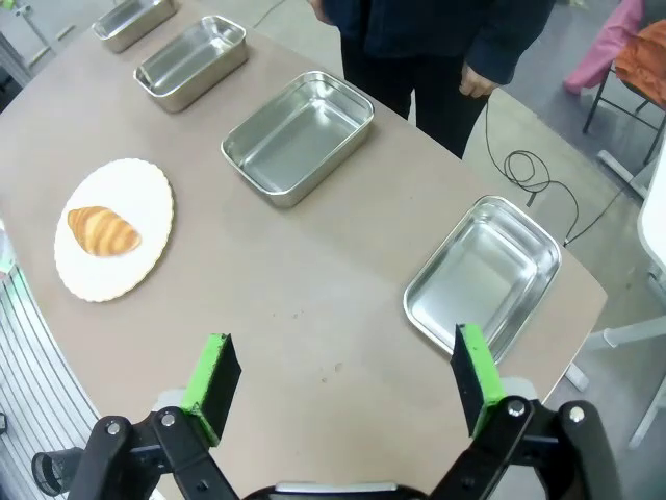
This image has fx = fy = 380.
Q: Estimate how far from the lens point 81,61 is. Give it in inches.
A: 24.8 inches
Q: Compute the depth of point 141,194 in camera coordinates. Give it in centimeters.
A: 49.3 centimeters
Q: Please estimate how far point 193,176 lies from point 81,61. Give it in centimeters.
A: 50.6 centimeters
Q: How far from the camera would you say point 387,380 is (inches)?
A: 15.9 inches
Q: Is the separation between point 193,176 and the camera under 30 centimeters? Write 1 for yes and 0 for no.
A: 0
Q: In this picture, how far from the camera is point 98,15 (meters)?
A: 2.011 meters
